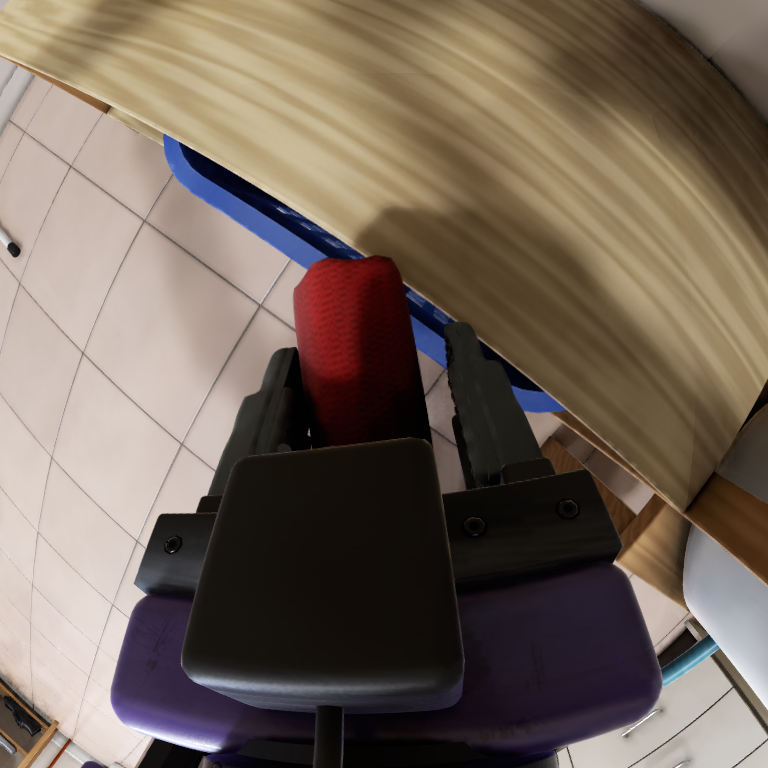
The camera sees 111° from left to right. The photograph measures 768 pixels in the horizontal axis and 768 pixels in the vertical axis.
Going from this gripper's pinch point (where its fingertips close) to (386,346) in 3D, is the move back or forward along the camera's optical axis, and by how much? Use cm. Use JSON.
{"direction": "back", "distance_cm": 3.8}

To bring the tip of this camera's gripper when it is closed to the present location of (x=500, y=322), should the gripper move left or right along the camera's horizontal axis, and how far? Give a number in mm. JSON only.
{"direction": "right", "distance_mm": 68}

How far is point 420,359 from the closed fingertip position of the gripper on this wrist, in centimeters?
52.4

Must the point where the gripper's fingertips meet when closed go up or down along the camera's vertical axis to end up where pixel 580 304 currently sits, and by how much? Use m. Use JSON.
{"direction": "up", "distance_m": 0.038}

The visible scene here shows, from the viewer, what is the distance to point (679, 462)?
21.7 centimetres

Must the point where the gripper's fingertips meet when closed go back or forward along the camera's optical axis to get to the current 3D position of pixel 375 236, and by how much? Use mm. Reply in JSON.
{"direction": "forward", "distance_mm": 49}

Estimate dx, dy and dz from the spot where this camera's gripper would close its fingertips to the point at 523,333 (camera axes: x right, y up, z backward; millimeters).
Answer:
(81, 20, -53)

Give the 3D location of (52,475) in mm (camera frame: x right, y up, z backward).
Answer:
(-896, -247, -787)

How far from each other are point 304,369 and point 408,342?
3.6 centimetres

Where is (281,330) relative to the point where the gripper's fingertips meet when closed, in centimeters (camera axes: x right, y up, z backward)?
(-17.8, 8.7, -52.5)

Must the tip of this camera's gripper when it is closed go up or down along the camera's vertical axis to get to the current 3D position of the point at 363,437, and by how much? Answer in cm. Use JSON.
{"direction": "down", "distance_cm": 2.3}

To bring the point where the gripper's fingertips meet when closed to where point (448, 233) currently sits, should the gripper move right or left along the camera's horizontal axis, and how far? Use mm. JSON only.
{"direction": "right", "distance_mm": 39}

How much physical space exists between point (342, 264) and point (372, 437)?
2.15 inches

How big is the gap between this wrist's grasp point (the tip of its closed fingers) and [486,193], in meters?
0.12

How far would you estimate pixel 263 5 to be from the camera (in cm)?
18.0

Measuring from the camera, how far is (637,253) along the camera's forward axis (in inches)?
7.76

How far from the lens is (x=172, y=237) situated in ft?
2.18

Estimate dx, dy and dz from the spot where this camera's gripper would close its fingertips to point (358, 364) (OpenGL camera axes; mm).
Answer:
(-4, -2, 42)

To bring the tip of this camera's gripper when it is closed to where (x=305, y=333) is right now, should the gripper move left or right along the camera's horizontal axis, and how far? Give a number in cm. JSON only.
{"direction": "left", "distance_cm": 2.2}
